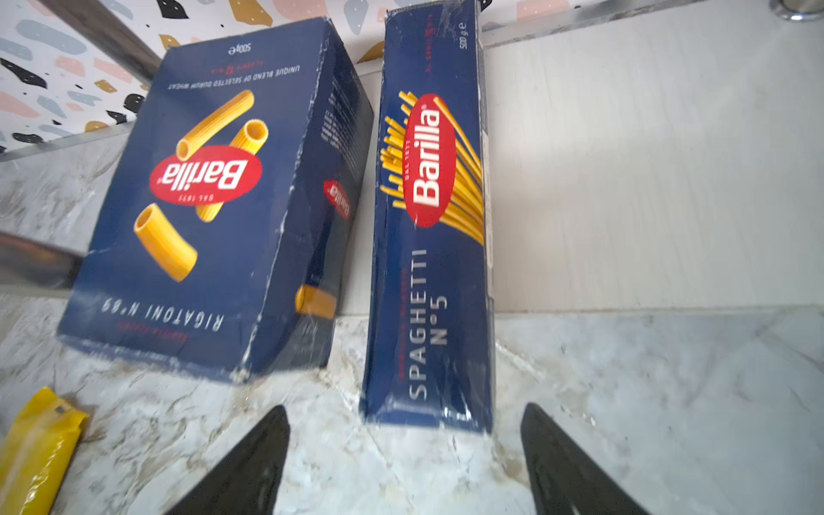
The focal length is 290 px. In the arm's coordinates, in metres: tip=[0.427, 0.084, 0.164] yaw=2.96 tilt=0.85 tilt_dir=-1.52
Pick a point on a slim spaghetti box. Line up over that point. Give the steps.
Slim spaghetti box: at (430, 250)
Where the gripper would land: (431, 406)
Error right in the image ≈ 0.001 m
Error up in the image ≈ 0.070 m
Image right, in the arm's axes = (cos(yaw), sin(yaw)) = (cos(2.96), sin(2.96)) = (-0.984, 0.181)
Image up, in the arm's axes = (-sin(yaw), cos(yaw)) = (-0.181, -0.984)
Move = error right × image right + error up × image up = 0.001 × (-0.984, 0.181) + 0.070 × (-0.181, -0.984) = (-0.014, -0.069) m
Target = tip + move = (0.427, 0.084) + (-0.014, -0.069) = (0.413, 0.015) m
Length of the move = √((-0.014)² + (-0.069)²) = 0.070 m
Lined up to begin with (within 0.02 m)? 0.070 ≥ 0.02, so no
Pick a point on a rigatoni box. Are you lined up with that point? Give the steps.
Rigatoni box: at (213, 213)
Where the gripper would land: (431, 406)
Error right in the image ≈ -0.115 m
Error up in the image ≈ 0.090 m
Image right, in the arm's axes = (cos(yaw), sin(yaw)) = (cos(2.96), sin(2.96)) = (-0.984, 0.181)
Image up, in the arm's axes = (-sin(yaw), cos(yaw)) = (-0.181, -0.984)
Move = error right × image right + error up × image up = -0.115 × (-0.984, 0.181) + 0.090 × (-0.181, -0.984) = (0.097, -0.109) m
Target = tip + move = (0.427, 0.084) + (0.097, -0.109) = (0.524, -0.025) m
Length of the move = √(0.097² + (-0.109)²) = 0.146 m
Lined up (within 0.02 m)? 0.146 ≥ 0.02, so no
